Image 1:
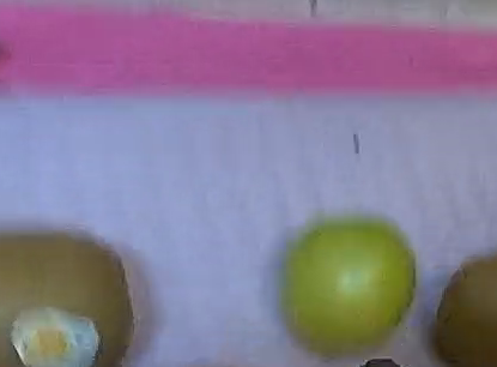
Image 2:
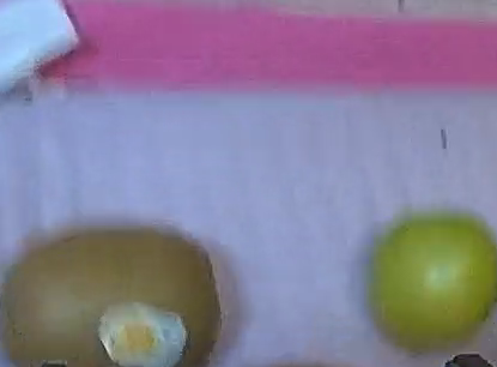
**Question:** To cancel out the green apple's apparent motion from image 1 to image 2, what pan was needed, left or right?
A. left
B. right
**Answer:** B.

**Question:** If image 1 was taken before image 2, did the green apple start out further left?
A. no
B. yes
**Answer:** B.

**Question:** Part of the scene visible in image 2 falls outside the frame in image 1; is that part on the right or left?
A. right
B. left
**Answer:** B.

